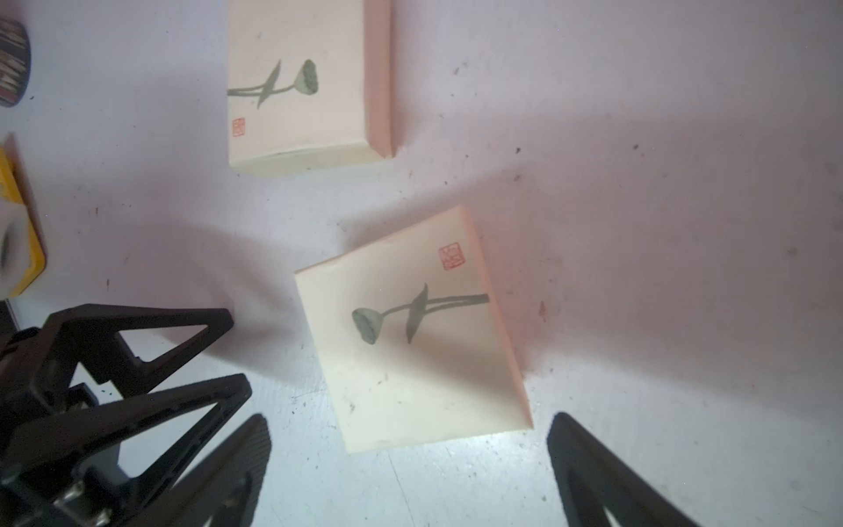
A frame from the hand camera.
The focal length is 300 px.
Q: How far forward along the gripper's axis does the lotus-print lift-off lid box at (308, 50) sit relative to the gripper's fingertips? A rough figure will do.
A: 12 cm
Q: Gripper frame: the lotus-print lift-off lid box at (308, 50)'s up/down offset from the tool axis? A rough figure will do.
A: up: 11 cm
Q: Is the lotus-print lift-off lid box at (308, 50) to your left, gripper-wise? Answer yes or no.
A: yes
